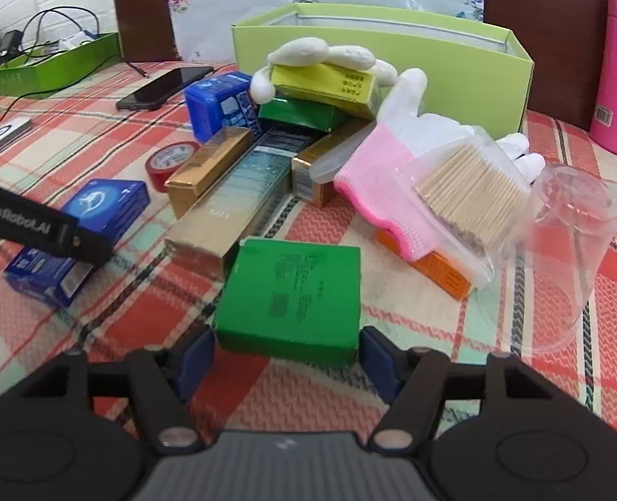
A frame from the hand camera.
Q1. Can you tell how far the surface at (477,243) is from the camera?
A1. 174 mm

Q2. Between the surface at (111,187) and the surface at (403,225), which is at greater depth?
A2. The surface at (111,187)

Q3. What's the camera's distance to the surface at (243,356)?
A3. 163 mm

Q4. Check whether the distance from the camera to the surface at (75,211) is below 410 mm. Yes or no?
A4. Yes

Q5. In this image, is the surface at (302,60) over 280 mm away from the camera? Yes or no?
A5. No

Q6. Find the real distance, not the image one, between the surface at (111,187) and the surface at (75,211).
A6. 32 mm

Q7. Please tell me the depth of the surface at (541,405) as seen from the camera.
A7. 60 mm

